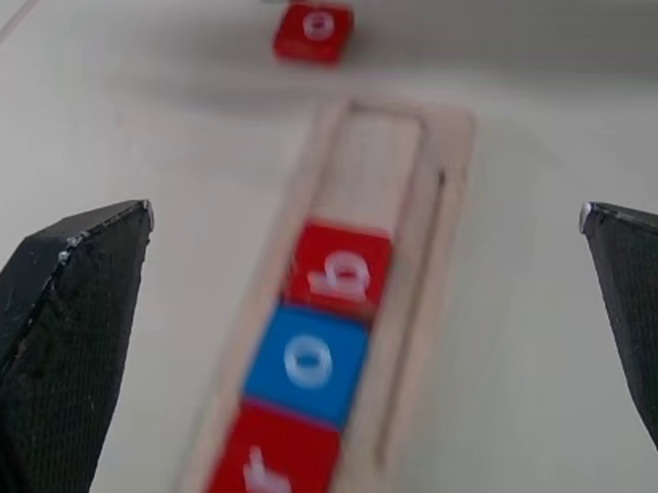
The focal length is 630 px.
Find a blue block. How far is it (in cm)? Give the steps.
Position in the image: (308, 364)
Edge pixels: (261, 347), (358, 379)
Apparent size = sqrt((358 - 261)**2 + (379 - 347)**2) = 102 px
True size ~ 3.1 cm
Distance = focal length * true size / apparent size = 630 * 3.1 / 102 = 19.1 cm
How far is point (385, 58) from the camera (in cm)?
27.3
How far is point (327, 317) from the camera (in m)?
0.20
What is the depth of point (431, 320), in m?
0.20
